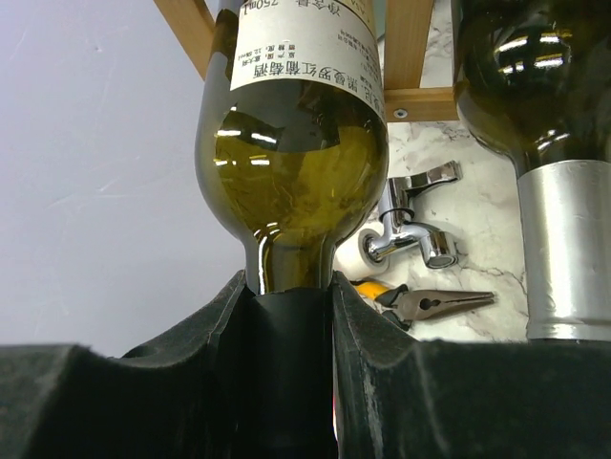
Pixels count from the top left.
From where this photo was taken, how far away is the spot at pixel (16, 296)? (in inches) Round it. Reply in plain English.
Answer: 15 inches or so.
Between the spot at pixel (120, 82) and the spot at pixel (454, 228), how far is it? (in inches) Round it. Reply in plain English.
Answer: Roughly 14 inches in a straight line.
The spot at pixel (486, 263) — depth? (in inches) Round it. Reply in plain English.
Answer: The depth is 9 inches.
